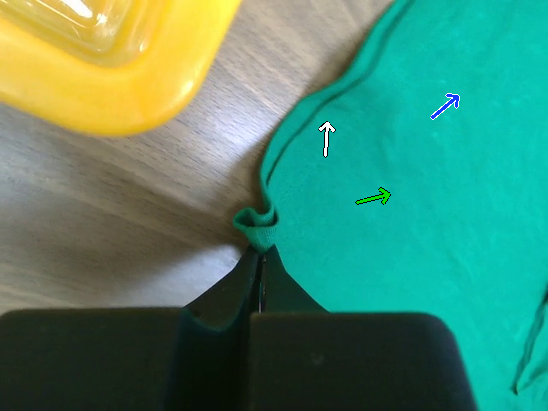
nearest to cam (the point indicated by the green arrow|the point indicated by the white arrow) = point indicated by the white arrow
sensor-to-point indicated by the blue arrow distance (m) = 0.185
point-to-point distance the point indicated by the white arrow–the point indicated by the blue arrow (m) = 0.087
